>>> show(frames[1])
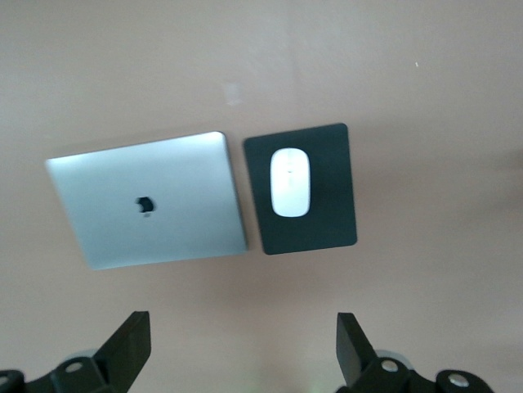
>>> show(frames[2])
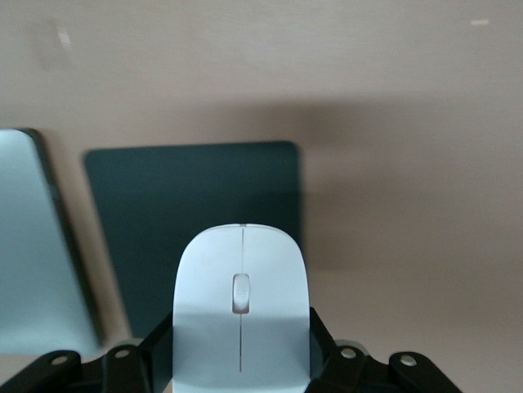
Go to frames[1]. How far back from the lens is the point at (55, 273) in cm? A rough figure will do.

61 cm

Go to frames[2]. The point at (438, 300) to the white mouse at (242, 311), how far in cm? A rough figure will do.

19 cm

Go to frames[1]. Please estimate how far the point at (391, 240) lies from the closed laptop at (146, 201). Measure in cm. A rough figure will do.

42 cm

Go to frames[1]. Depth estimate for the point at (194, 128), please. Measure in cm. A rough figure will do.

49 cm

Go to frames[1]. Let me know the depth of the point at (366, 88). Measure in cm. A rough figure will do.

46 cm

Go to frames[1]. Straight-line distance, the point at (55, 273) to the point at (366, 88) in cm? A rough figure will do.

65 cm

